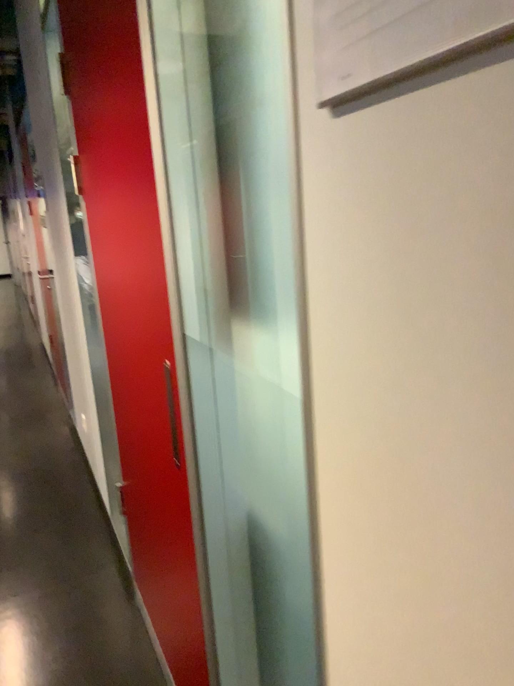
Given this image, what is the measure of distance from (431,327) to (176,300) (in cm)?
68

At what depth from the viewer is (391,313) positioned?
440 millimetres

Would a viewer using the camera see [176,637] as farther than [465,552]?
Yes

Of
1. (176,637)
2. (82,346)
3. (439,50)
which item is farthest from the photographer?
(82,346)

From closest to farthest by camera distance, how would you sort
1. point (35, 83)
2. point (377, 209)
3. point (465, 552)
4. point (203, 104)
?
point (465, 552)
point (377, 209)
point (203, 104)
point (35, 83)

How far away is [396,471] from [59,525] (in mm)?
2686

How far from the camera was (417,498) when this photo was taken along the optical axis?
17.2 inches

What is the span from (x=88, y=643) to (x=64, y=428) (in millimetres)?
2264

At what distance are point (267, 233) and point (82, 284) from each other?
76.1 inches

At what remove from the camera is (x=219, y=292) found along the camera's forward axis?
0.99m

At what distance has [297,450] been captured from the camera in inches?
37.0

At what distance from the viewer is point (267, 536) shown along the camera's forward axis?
106cm

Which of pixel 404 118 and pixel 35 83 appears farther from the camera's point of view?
pixel 35 83

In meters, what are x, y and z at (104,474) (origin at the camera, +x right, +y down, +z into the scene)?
(-0.69, 0.63, 2.58)

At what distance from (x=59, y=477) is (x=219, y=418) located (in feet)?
8.61

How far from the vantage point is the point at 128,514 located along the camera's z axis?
5.96 ft

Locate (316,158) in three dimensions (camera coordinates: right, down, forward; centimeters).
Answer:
(6, -16, 52)

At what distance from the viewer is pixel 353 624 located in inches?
21.9

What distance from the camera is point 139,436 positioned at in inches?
60.3

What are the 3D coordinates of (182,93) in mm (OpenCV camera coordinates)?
(-121, -397, 934)

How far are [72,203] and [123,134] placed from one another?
4.24 ft

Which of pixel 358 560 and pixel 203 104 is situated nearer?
pixel 358 560

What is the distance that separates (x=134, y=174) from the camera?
3.76 feet
